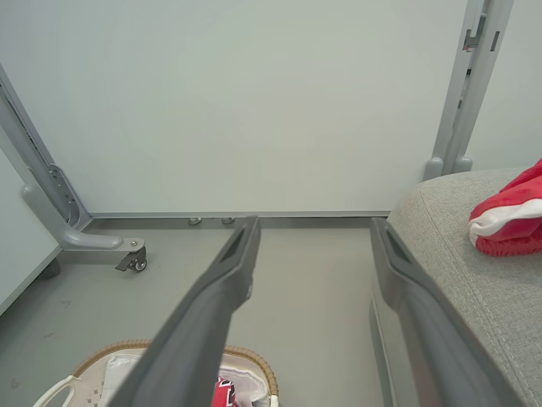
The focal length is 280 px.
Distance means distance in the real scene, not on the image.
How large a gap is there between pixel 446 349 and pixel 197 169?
70.4cm

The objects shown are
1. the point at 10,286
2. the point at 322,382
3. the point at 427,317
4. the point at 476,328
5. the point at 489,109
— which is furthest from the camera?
the point at 10,286

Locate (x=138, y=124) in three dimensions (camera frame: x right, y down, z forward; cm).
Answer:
(-29.9, -17.9, 66.5)

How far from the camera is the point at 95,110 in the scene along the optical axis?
2.160ft

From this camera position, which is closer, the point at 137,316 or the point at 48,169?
the point at 137,316

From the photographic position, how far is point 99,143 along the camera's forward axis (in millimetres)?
708

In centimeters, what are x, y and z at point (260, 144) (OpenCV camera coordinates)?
(-2.3, -13.6, 65.2)

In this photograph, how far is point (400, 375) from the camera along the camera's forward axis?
0.310 meters

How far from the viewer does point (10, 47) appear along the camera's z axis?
1.957 ft

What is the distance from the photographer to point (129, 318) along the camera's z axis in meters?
0.639

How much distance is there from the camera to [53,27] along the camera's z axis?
56.4cm

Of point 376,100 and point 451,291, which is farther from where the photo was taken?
point 376,100

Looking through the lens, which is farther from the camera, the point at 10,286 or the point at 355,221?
the point at 355,221

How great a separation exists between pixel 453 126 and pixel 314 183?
13.36 inches

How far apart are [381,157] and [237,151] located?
0.341 m

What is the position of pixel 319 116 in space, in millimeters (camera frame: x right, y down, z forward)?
(107, -190, 594)

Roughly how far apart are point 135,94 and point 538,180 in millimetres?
697

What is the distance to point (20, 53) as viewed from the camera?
0.603 m

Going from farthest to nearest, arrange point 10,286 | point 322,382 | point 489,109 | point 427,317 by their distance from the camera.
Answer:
point 10,286, point 489,109, point 322,382, point 427,317

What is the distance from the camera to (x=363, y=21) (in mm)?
481

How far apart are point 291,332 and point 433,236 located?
0.370m

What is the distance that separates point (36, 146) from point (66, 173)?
3.58 inches

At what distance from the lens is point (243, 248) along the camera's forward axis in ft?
0.308
